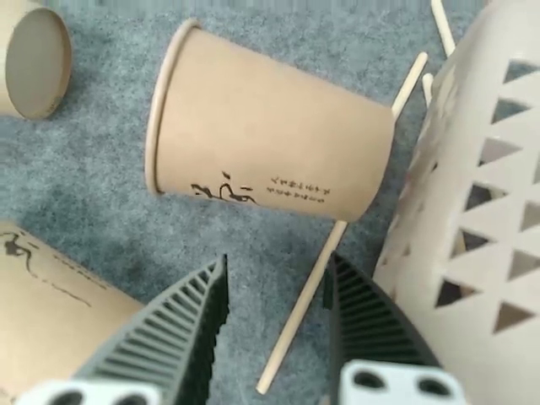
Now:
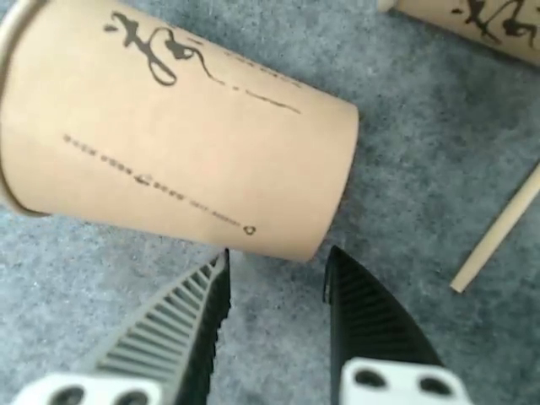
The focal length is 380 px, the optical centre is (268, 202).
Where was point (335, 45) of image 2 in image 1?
[145, 213]
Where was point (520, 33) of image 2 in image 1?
[243, 199]
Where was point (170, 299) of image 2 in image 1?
on the gripper
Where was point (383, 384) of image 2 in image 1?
on the gripper
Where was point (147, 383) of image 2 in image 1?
on the gripper
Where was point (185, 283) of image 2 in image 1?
on the gripper
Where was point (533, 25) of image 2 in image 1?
[246, 195]
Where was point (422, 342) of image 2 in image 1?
on the gripper
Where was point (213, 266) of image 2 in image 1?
on the gripper
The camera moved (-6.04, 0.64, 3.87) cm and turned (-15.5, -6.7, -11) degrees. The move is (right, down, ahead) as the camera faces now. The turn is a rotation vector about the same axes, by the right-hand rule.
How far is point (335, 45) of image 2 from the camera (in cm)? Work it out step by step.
In image 1: (145, 213)
Lens distortion: small
With the camera's turn undone = (145, 213) rotated by (15.5, 6.7, 11) degrees = (199, 90)
Parallax in x = 199 - 335 = -136 px
Pixels from centre = 199 - 268 = -69 px
Depth = (focal length * move right - pixels from centre * move ahead) / parallax = (380 * (-6.04) - (-69) * 3.87) / (-136) = (-2295.2 - (-267.03)) / (-136) = -2028.17 / (-136) = 14.9 cm
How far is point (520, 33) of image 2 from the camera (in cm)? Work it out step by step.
In image 1: (243, 199)
Lens distortion: small
With the camera's turn undone = (243, 199) rotated by (15.5, 6.7, 11) degrees = (299, 93)
Parallax in x = 299 - 520 = -221 px
Pixels from centre = 299 - 268 = 31 px
Depth = (focal length * move right - pixels from centre * move ahead) / parallax = (380 * (-6.04) - 31 * 3.87) / (-221) = (-2295.2 - 119.97) / (-221) = -2415.17 / (-221) = 10.9 cm
